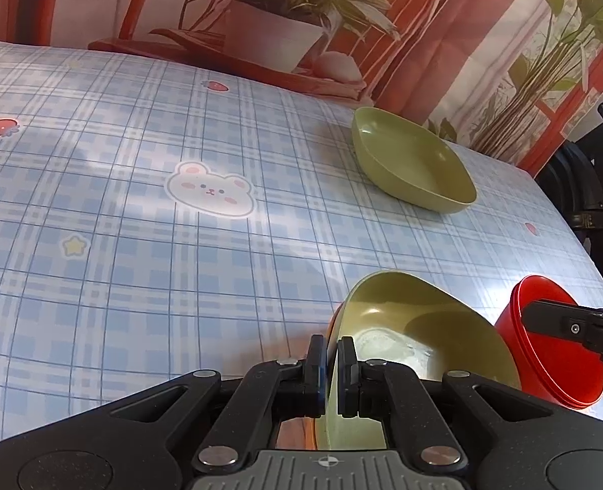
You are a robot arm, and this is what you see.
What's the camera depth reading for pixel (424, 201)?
roughly 33.9 cm
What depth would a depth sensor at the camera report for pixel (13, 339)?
roughly 14.4 cm
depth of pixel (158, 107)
roughly 30.9 cm
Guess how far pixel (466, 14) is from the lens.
roughly 47.1 cm
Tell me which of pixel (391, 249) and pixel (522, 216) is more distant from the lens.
pixel (522, 216)
